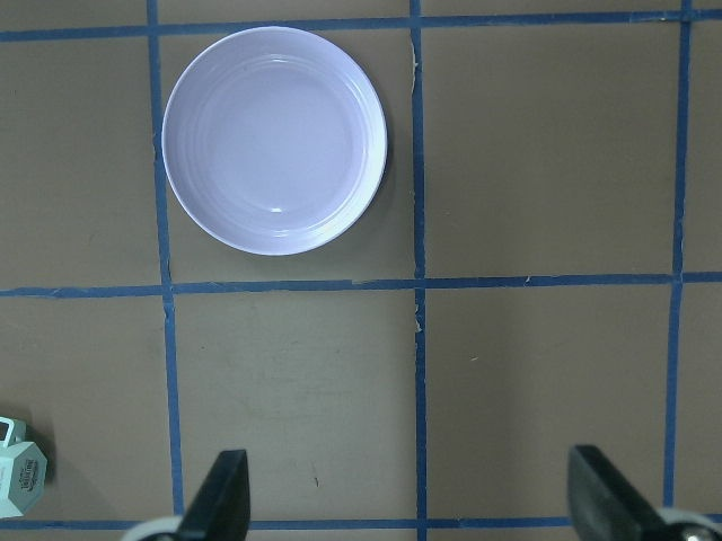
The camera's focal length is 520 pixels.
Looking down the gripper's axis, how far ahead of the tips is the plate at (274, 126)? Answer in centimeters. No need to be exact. 35 cm
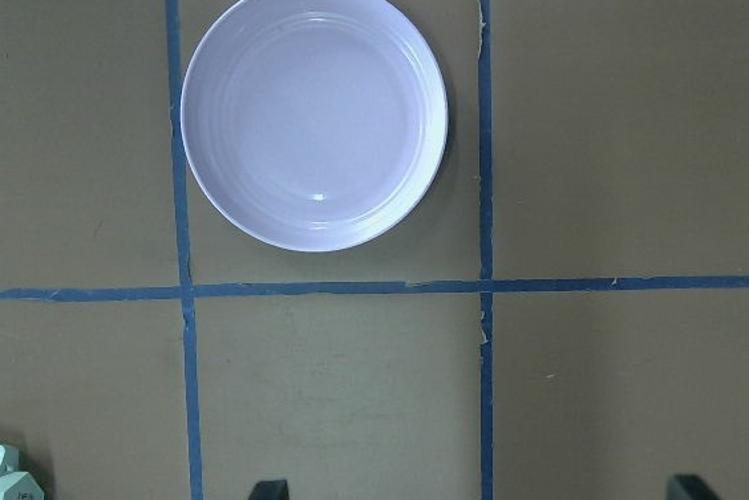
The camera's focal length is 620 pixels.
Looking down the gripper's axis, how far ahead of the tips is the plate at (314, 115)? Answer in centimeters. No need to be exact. 34 cm
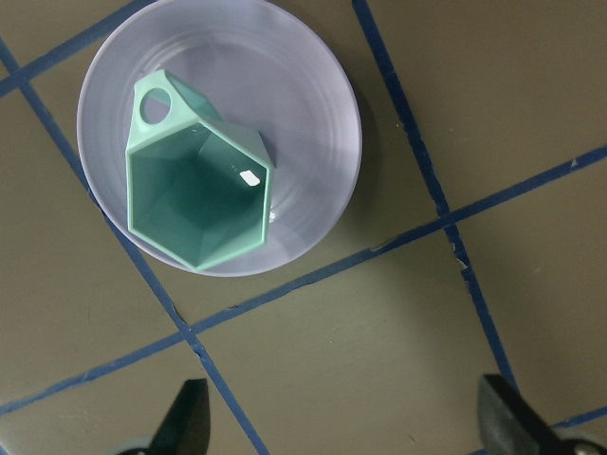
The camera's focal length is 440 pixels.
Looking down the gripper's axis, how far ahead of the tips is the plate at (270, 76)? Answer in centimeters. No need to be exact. 17 cm
